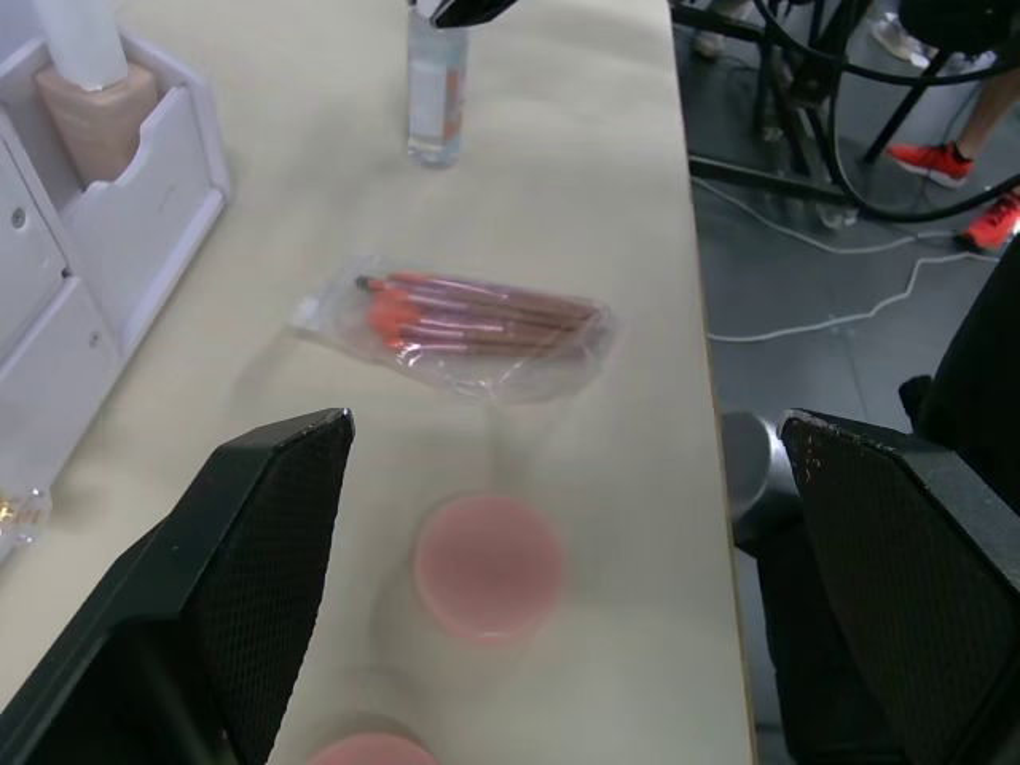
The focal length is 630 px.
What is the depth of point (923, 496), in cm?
6.7
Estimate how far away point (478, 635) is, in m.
0.213
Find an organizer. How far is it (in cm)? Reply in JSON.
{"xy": [93, 262], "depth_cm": 23.0}
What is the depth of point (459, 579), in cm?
22.3
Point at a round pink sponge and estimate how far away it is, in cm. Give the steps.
Location: (490, 566)
Edges: (415, 568), (563, 568)
Apparent span = 563 - 415 = 148 px
Actual span ≈ 5.4 cm
Depth = focal length · actual span / apparent span = 630 · 5.4 / 148 = 23.0 cm
